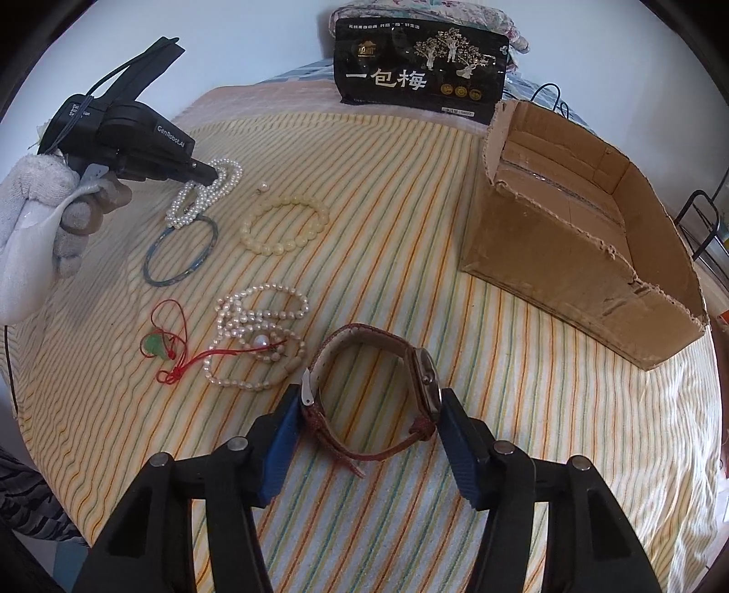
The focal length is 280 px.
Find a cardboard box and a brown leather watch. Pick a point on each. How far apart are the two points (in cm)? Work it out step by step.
Cardboard box: at (568, 227), depth ≈ 8.6 cm
Brown leather watch: at (423, 386), depth ≈ 10.3 cm
Difference across the image ≈ 8.5 cm
Depth difference = 10.3 - 8.6 = 1.7 cm
Total distance = √(difference across the image² + depth difference²) = √(8.5² + 1.7²) = 8.7 cm
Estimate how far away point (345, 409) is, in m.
0.120
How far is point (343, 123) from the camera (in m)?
0.266
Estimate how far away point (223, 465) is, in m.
0.061
